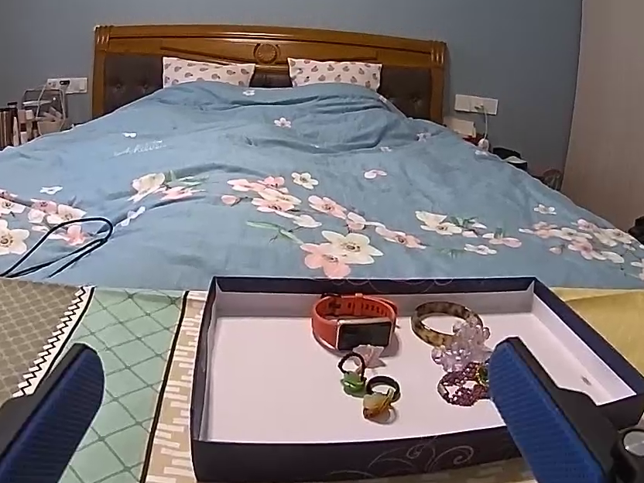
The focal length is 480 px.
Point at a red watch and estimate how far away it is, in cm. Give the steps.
Pixel: (344, 323)
Edge pixels: (312, 322), (395, 322)
Span in pixels = 395 - 312 = 83 px
Actual span: about 6.3 cm
Depth = focal length * actual span / span in pixels = 480 * 6.3 / 83 = 36.4 cm
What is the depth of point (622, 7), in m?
1.887
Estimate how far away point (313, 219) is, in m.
0.776
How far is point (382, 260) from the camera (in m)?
0.679
